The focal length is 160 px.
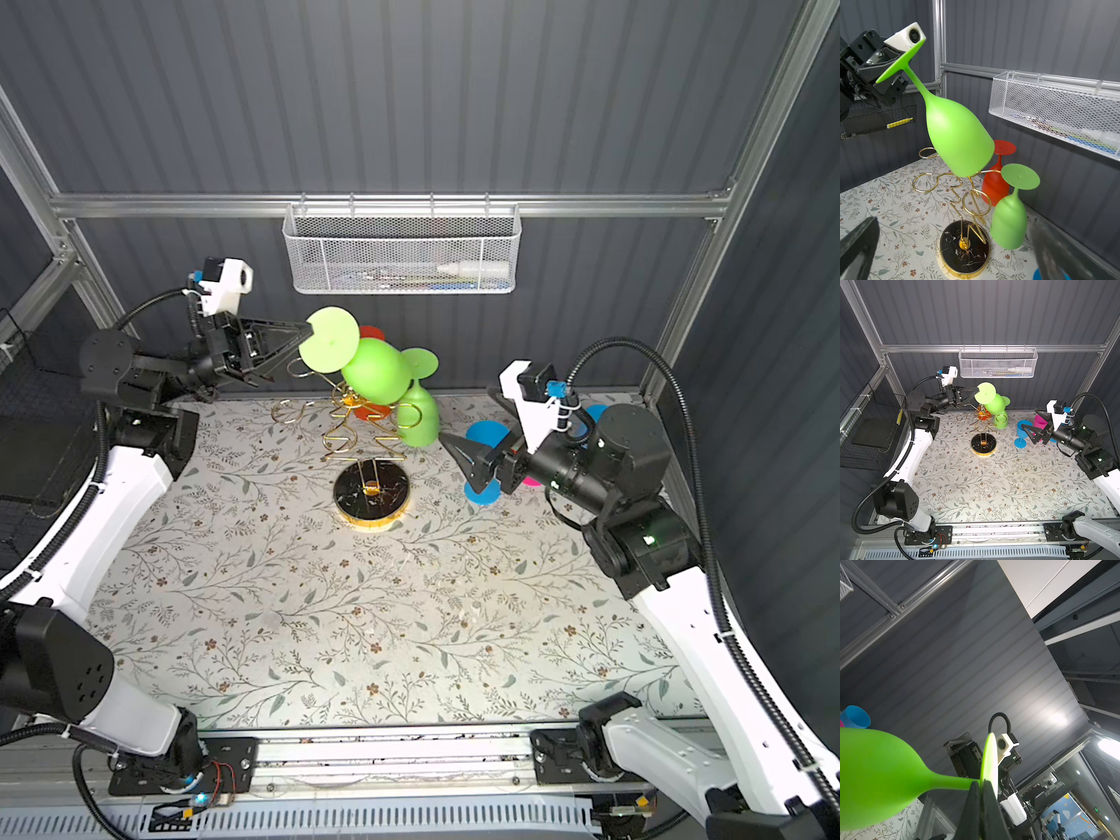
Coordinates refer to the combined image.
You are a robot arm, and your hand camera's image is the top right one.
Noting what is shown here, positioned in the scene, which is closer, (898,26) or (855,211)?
(855,211)

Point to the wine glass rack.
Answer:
(970, 201)

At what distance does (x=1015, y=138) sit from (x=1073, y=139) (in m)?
0.274

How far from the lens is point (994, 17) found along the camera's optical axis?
56.7cm

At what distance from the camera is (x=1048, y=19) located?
467mm

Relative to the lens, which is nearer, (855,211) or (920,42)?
(920,42)

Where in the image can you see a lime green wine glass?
(957, 135)

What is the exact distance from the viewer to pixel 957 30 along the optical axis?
0.695 metres

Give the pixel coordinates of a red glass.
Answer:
(997,184)

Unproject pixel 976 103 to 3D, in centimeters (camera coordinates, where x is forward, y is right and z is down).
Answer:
(74.8, -2.6, -16.1)

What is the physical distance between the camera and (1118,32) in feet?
1.297

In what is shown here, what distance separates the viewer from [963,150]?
20.6 centimetres

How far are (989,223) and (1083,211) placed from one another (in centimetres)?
30.0

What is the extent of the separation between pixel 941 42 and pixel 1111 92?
69.7 cm

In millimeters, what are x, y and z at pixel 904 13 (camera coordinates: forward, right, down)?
(608, -321, -501)

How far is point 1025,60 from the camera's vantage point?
21.30 inches

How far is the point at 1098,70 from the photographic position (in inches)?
17.15

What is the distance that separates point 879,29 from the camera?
1.837 feet

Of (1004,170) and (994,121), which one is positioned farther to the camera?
(994,121)

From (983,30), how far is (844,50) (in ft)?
1.754
